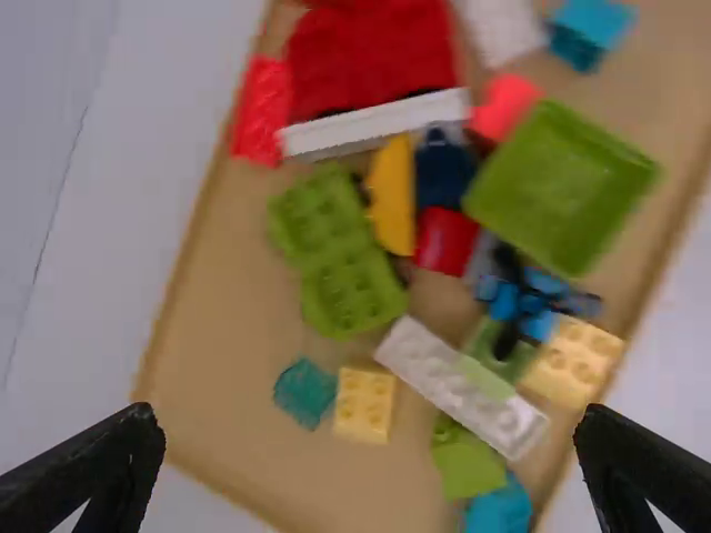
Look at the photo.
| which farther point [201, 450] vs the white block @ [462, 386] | Point [201, 450] |
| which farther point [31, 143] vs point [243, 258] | Point [31, 143] |
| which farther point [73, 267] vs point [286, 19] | Point [73, 267] |
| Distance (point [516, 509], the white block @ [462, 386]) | 72 millimetres |
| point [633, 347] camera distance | 234 millimetres |
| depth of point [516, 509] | 236 millimetres |
